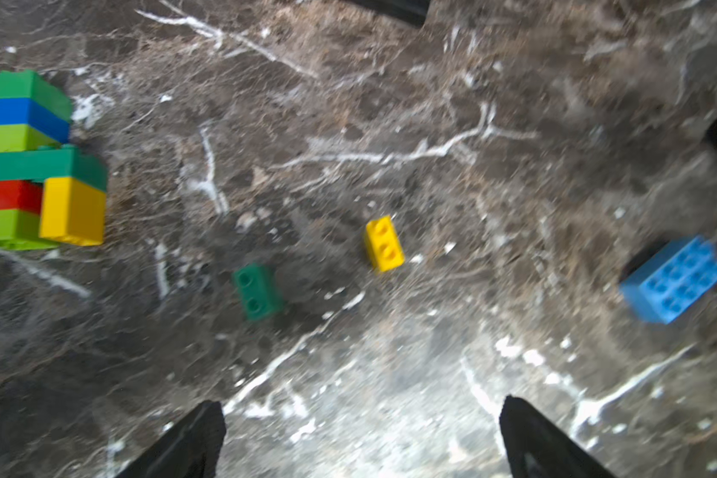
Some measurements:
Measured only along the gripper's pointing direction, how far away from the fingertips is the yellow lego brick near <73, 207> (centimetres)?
Around 12.4 centimetres.

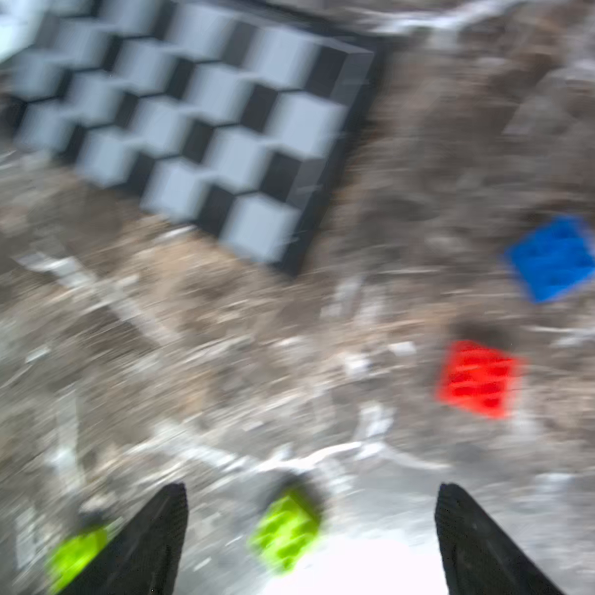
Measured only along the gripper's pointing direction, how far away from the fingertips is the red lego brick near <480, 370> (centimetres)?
Around 8.2 centimetres.

